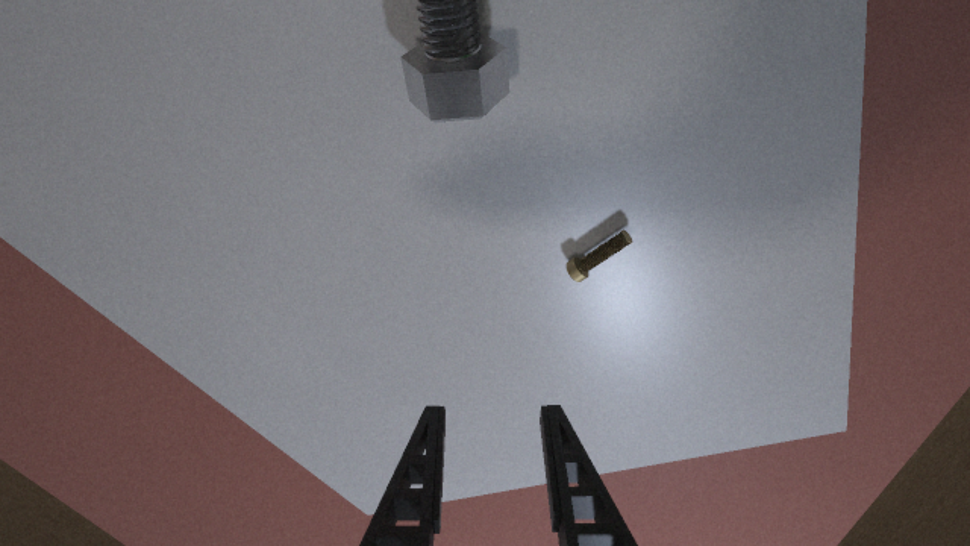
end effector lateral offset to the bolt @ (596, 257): 0.041m to the right
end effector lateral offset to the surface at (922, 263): 0.171m to the right
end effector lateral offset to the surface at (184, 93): 0.094m to the left
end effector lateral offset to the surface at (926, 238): 0.166m to the right
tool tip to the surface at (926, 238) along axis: 0.083m
